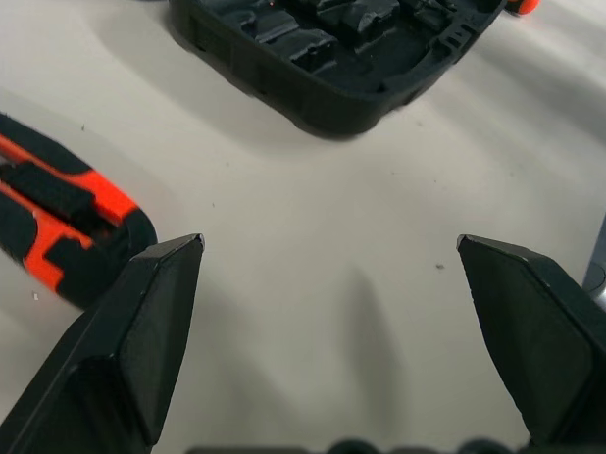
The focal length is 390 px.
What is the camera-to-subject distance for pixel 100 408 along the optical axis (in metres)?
0.059

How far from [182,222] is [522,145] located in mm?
206

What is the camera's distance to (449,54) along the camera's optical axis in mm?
220

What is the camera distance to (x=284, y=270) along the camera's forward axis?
0.143m

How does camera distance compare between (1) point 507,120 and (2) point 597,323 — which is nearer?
(2) point 597,323

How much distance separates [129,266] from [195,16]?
5.87 inches

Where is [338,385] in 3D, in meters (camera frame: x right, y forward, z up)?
(0.012, 0.125, -0.052)

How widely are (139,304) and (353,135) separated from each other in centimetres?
15.2

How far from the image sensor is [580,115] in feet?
0.902

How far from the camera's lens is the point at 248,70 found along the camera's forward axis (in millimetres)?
181

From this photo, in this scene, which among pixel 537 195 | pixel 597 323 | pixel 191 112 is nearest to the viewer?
pixel 597 323

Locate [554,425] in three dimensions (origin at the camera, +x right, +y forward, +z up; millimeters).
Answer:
(43, 65, -34)

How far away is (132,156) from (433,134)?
0.156m

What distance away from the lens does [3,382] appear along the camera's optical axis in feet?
0.326

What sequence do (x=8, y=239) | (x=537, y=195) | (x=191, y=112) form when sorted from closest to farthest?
(x=8, y=239) → (x=191, y=112) → (x=537, y=195)

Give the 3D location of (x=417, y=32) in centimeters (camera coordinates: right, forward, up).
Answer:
(7.8, 26.1, 13.3)

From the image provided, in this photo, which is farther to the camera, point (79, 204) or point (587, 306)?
point (79, 204)

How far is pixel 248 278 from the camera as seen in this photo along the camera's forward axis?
136mm

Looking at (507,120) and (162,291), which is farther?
(507,120)

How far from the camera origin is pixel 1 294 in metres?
0.110

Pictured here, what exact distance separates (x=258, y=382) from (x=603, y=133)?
29.6 centimetres

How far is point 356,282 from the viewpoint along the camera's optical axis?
0.148 meters
